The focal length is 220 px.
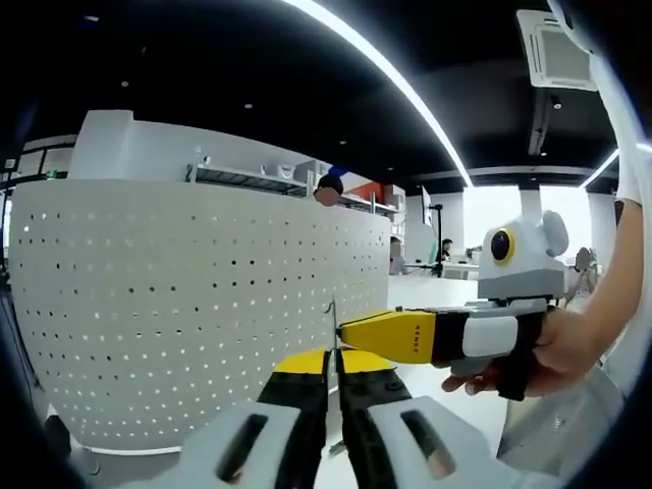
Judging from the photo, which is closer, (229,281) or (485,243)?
(485,243)

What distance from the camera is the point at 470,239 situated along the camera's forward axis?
4.518 meters

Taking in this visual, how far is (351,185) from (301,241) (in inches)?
167.83

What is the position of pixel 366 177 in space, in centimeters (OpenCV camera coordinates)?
(82.3, -158.3, 456.1)

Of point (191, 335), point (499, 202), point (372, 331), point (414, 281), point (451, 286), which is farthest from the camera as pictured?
point (499, 202)

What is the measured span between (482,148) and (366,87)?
2.689 m

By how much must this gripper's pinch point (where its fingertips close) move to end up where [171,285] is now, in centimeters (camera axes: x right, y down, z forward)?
(-16.8, -1.1, 6.1)

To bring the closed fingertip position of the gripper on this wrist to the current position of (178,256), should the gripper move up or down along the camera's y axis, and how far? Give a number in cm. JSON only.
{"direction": "up", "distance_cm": 4.3}

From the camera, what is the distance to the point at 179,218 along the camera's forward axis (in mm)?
190

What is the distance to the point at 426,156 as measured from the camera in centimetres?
363.9

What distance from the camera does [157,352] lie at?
0.165 m

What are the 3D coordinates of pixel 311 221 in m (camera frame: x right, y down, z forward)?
(-0.027, -0.042, 0.326)

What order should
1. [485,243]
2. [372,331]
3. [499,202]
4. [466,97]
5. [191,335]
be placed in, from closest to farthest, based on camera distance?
[372,331], [485,243], [191,335], [466,97], [499,202]

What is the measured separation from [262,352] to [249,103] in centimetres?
270.9

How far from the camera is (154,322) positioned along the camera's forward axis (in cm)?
16.7

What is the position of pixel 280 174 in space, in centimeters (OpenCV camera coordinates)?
(-62.0, -95.1, 259.8)

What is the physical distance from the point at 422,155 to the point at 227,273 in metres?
4.317

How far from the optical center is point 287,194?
122.44 inches

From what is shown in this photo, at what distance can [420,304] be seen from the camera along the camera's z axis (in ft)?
3.387

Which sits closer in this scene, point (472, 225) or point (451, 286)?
point (451, 286)

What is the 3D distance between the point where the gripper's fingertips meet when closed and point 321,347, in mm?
259

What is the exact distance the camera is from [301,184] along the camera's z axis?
274.0 cm

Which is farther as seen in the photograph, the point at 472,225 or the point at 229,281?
the point at 472,225

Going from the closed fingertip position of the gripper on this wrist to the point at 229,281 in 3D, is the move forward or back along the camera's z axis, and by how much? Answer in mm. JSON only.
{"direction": "forward", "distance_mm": 113}

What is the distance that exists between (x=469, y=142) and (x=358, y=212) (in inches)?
155.31

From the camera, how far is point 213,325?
221 millimetres

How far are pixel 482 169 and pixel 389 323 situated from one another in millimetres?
5386
